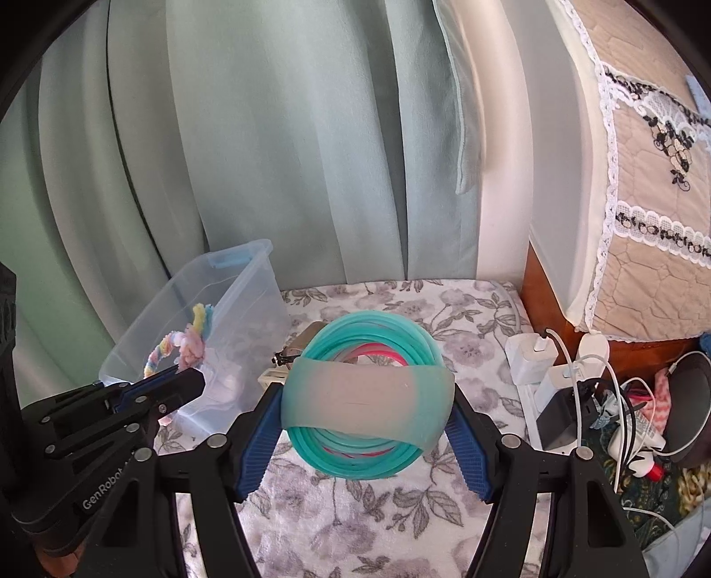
> Need the farther of the bin at 240,285 and the point at 589,262 from the camera. Use a full sentence.
Between the bin at 240,285 and the point at 589,262, the object deeper in the scene is the bin at 240,285.
> Distance of the point at 356,199 from camera < 90 centimetres? Reply YES or NO.
YES
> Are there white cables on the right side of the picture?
Yes, there are white cables on the right side.
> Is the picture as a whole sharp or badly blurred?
Sharp
> Could you estimate how far the point at 301,406 is from the camera? Use a full sentence.
The point at 301,406 lies at roughly 9.7 centimetres from the camera.
> checking depth order, the point at 460,220 or the point at 438,152 nearer the camera? Use a full sentence.
Weighing the point at 460,220 against the point at 438,152 for camera distance, the nearer is the point at 438,152.
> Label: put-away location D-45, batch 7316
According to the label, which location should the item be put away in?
D-45
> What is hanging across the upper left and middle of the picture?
A pale green-grey curtain
